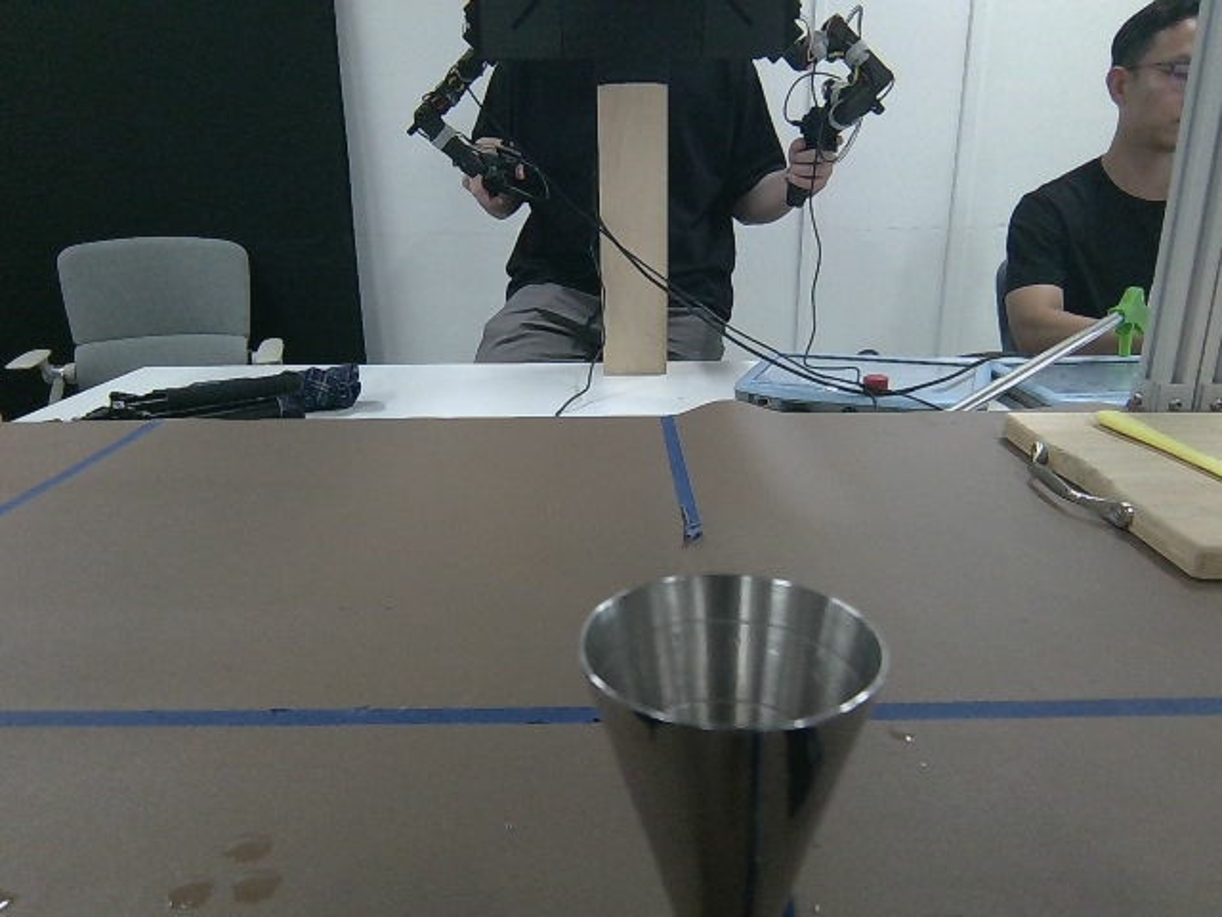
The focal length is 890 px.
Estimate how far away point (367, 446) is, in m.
0.640
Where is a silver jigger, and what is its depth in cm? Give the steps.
Pixel: (736, 682)
Opposite edges: (703, 576), (805, 848)
Size in the image = √((805 - 703)² + (848 - 576)²) = 290 px
Physical size ≈ 4.7 cm
Distance = focal length × physical size / size in the image = 890 × 4.7 / 290 = 14.4 cm
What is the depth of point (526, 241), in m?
1.643
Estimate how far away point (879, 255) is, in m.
2.526
